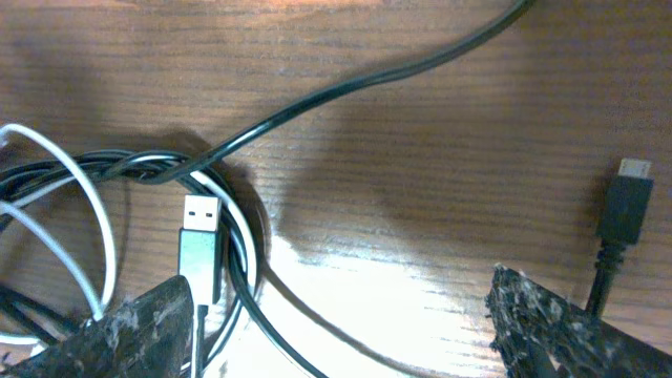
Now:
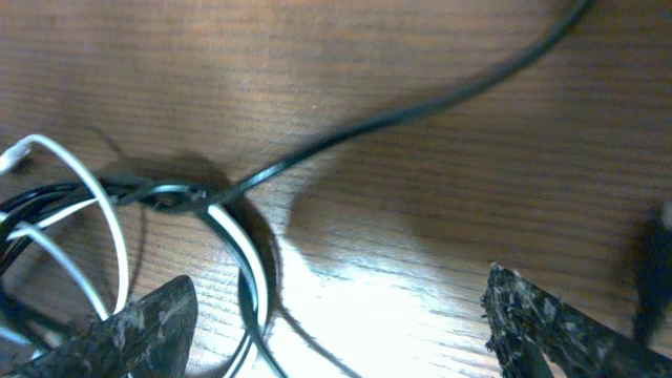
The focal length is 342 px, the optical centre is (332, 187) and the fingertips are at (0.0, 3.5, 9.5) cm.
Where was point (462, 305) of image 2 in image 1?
[444, 285]
